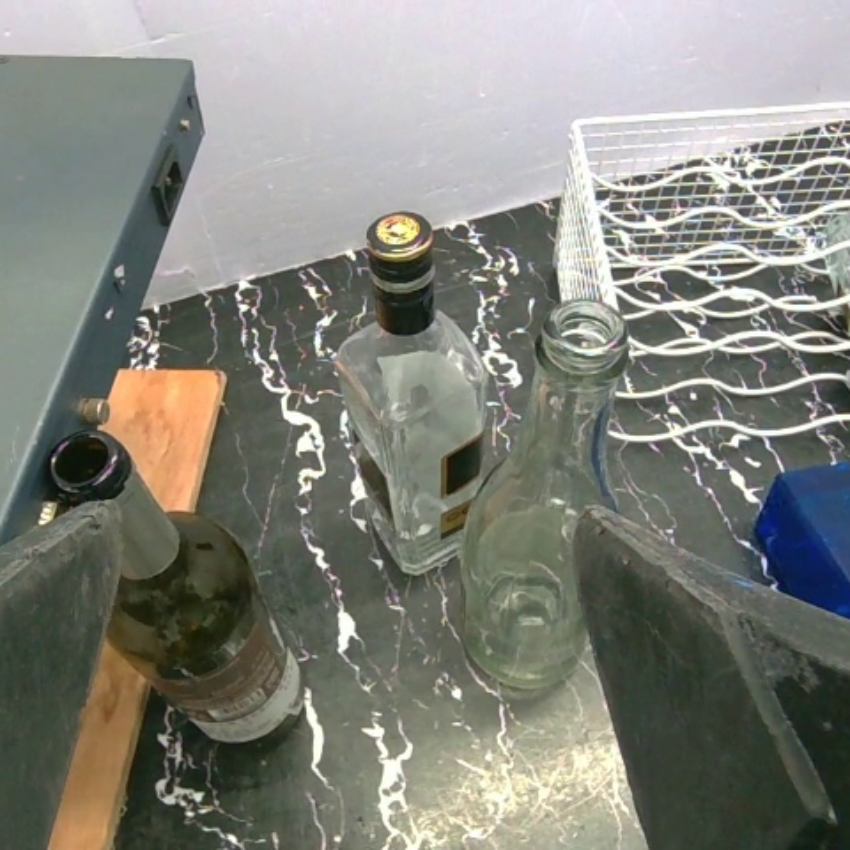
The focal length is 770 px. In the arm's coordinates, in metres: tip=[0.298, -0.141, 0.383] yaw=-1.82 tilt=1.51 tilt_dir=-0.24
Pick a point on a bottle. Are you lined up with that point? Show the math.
Bottle: at (409, 363)
Where the gripper would land if lowered vertically: (373, 662)
Offset right in the picture ≈ 0.014 m
Offset up in the picture ≈ 0.176 m
Picture right, in the arm's axes = (cos(yaw), sin(yaw)) = (cos(-1.82), sin(-1.82)) = (-0.247, -0.969)
Picture up, in the arm's axes = (-sin(yaw), cos(yaw)) = (0.969, -0.247)
Move = offset right * picture right + offset up * picture up = 0.014 * (-0.247, -0.969) + 0.176 * (0.969, -0.247) = (0.167, -0.057) m
Target = tip + move = (0.298, -0.141) + (0.167, -0.057) = (0.465, -0.198) m
Length of the move = sqrt(0.167^2 + (-0.057)^2) = 0.176 m
Lined up (within 0.02 m)? 0.176 >= 0.02, so no
